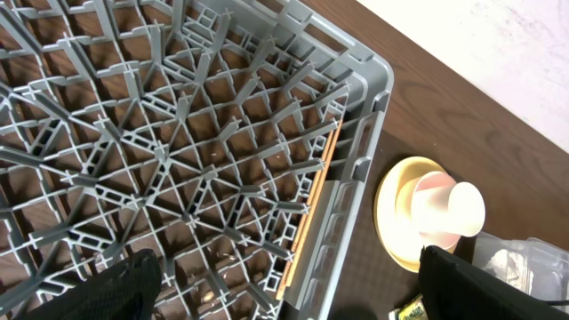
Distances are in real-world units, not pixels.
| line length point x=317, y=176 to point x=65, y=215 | 29.4 cm. |
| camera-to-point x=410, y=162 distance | 47.2 cm. |
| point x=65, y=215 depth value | 29.6 cm. |
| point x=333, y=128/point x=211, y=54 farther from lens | Point x=333, y=128. |
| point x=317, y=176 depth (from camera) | 40.1 cm. |
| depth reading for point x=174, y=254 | 33.2 cm. |
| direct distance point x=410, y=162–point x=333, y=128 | 16.0 cm. |
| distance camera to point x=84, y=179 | 29.1 cm. |
